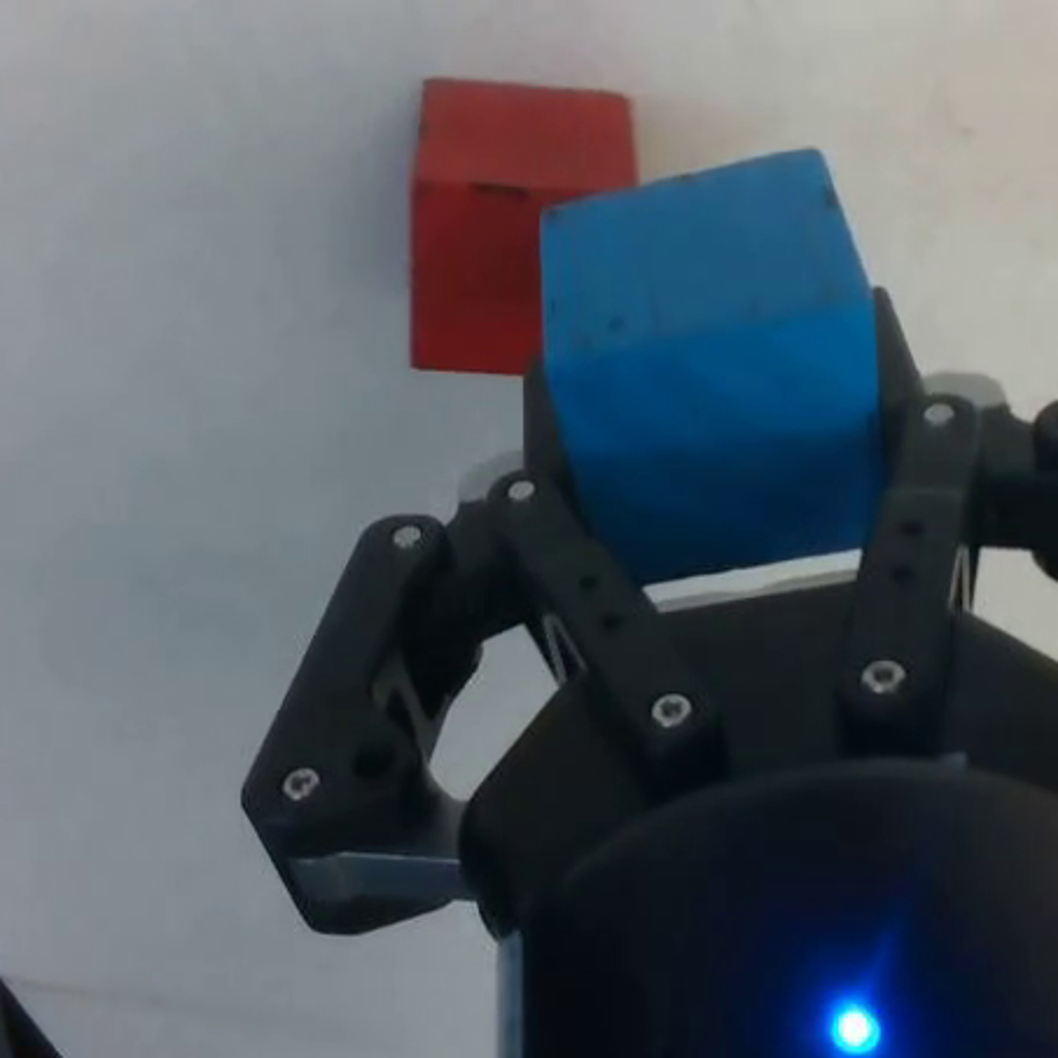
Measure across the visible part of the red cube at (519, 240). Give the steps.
Actual size ≈ 6.8 cm
Opposite edges: (510, 375), (531, 86)
Size in the image = √((531 - 510)² + (375 - 86)²) = 290 px
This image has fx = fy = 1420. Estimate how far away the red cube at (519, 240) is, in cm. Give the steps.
Depth = focal length × actual size / size in the image = 1420 × 6.8 / 290 = 33.3 cm
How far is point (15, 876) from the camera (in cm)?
56.4
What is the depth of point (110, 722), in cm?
49.8
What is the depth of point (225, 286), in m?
0.376
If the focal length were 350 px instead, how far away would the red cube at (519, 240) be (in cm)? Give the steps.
Depth = focal length × actual size / size in the image = 350 × 6.8 / 290 = 8.2 cm
